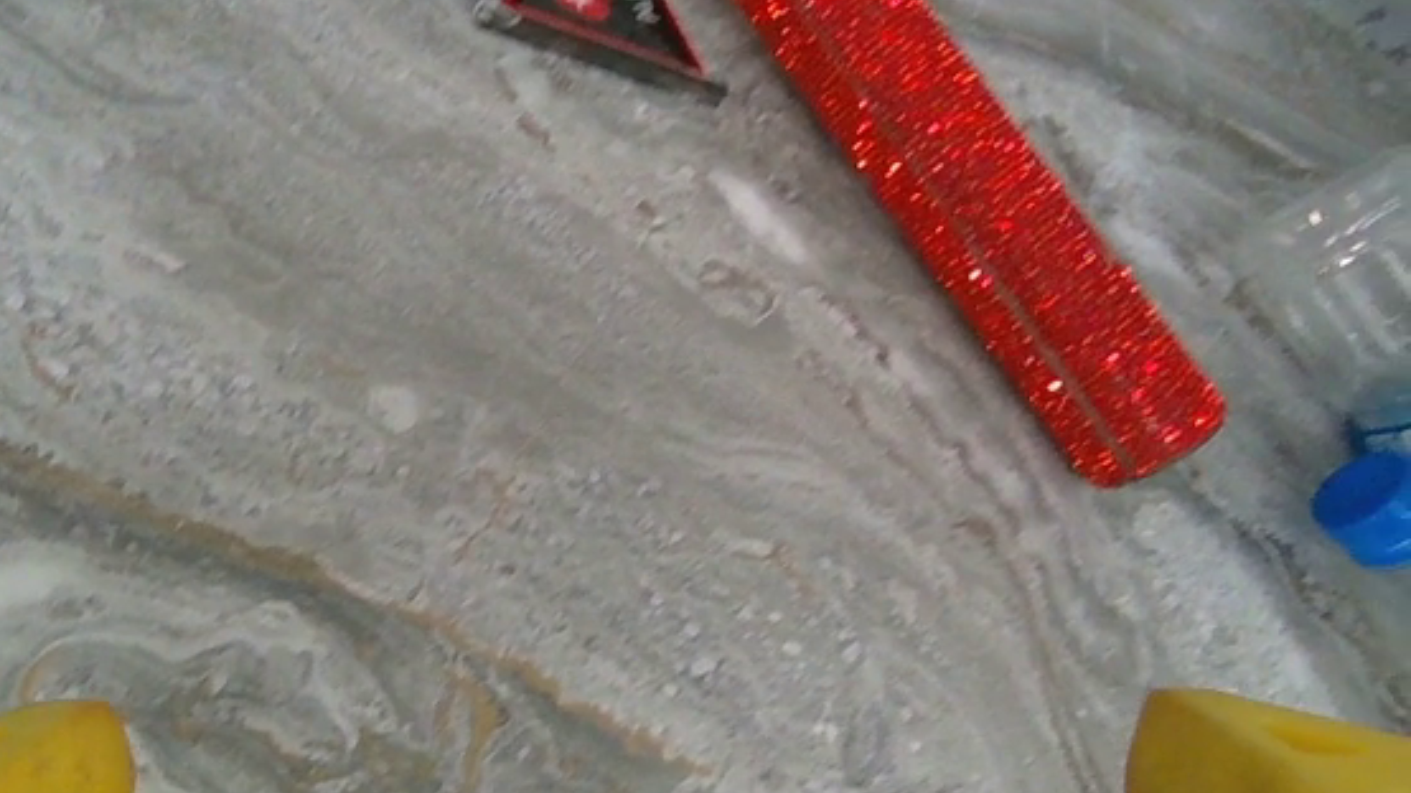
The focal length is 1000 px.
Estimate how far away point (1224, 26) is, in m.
0.418
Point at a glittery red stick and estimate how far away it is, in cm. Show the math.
Location: (1058, 311)
Opposite edges: (896, 216), (1017, 127)
Size in the image = sqrt((1017 - 896)**2 + (216 - 127)**2) = 150 px
Physical size ~ 3.7 cm
Distance = focal length * physical size / size in the image = 1000 * 3.7 / 150 = 24.7 cm
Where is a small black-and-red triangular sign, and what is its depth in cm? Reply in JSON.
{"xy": [588, 1], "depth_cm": 25.8}
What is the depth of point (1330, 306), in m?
0.309
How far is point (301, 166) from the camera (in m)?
0.214
